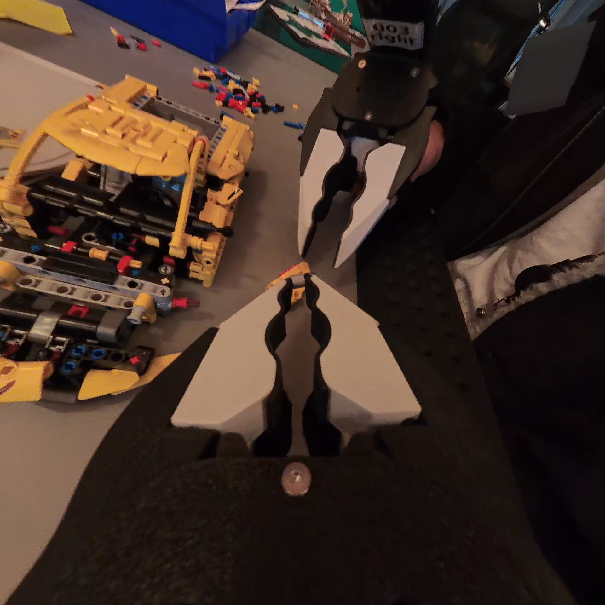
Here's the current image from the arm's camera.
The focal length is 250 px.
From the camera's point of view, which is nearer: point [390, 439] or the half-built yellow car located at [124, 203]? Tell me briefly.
Point [390, 439] is closest.
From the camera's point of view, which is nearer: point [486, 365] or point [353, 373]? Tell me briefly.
Point [353, 373] is closest.
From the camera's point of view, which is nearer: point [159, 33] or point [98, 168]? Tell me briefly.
Point [98, 168] is closest.
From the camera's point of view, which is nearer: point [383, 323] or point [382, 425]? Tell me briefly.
Point [382, 425] is closest.
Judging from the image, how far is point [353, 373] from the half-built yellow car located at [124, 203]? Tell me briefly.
I get 163 mm.
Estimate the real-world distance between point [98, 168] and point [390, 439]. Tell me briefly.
I'd say 234 mm.
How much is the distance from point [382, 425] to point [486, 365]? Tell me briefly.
The distance is about 208 mm.
